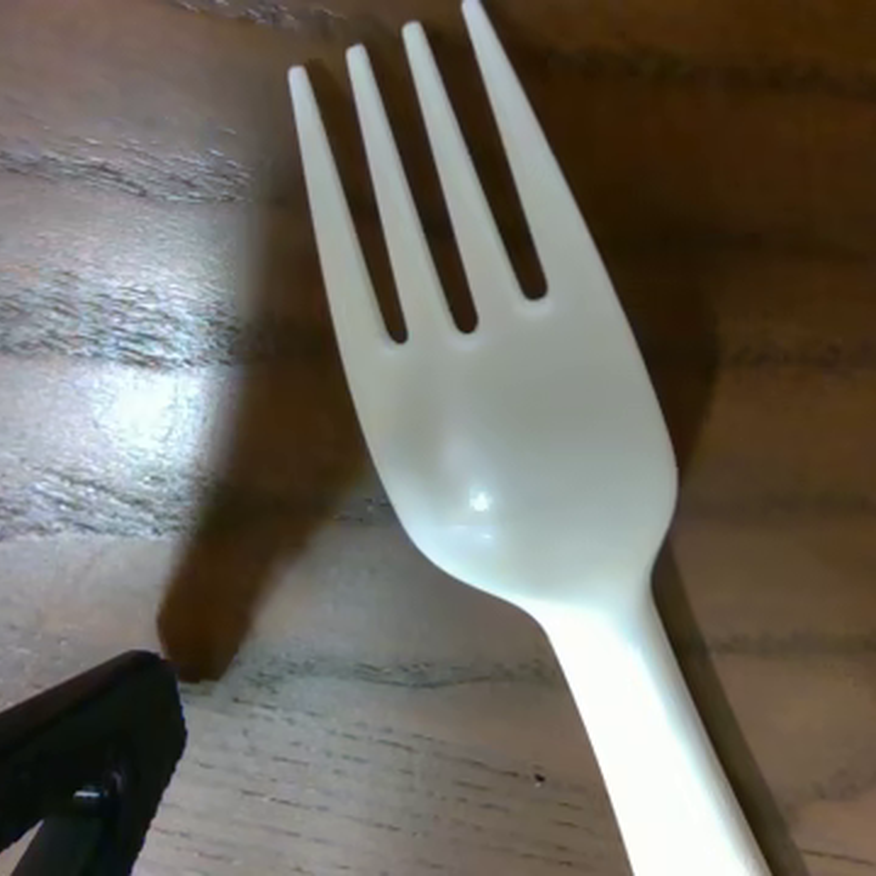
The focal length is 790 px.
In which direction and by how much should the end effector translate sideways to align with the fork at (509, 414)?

3 millimeters to the left

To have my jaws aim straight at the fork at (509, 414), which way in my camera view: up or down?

up

